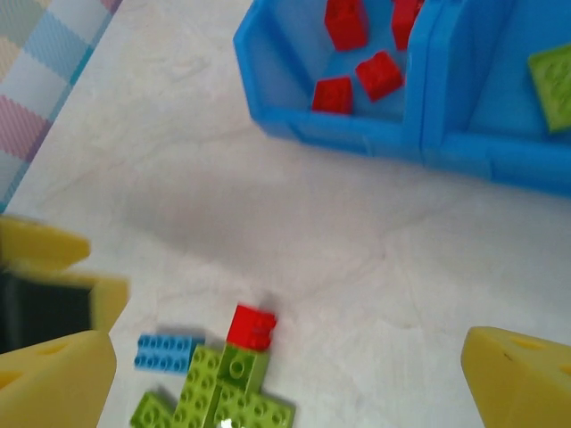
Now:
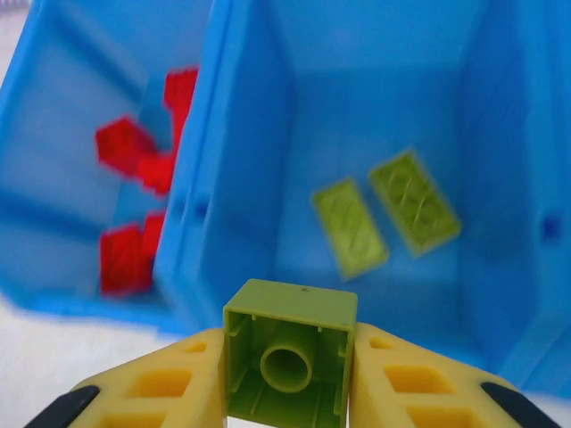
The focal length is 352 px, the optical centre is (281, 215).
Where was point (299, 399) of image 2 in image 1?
moved
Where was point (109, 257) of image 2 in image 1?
[320, 97]
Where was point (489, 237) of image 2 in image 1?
out of view
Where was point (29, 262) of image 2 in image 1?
[270, 79]
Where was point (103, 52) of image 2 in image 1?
out of view
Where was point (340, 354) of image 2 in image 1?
on the gripper
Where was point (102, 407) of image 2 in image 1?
on the gripper
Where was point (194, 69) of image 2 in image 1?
out of view
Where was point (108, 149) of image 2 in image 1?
[338, 12]
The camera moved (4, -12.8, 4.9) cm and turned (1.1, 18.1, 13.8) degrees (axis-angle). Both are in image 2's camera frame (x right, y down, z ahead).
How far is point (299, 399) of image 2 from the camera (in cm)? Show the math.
Same point in image 1: it moved, so can't triangulate
Depth ≈ 8.8 cm
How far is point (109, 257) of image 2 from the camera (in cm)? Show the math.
Same point in image 1: (320, 97)
Lens distortion: small
With the camera's turn undone = (320, 97) rotated by (-1.1, -18.1, -13.8) degrees = (179, 109)
Disparity in y = 109 - 257 = -148 px
Pixels from centre = 109 - 215 = -106 px
Depth = (focal length × move down - pixels from centre × move ahead) / disparity = (352 × (-12.8) - (-106) × 4.9) / (-148) = (-4505.6 - (-519.4)) / (-148) = -3986.2 / (-148) = 26.9 cm
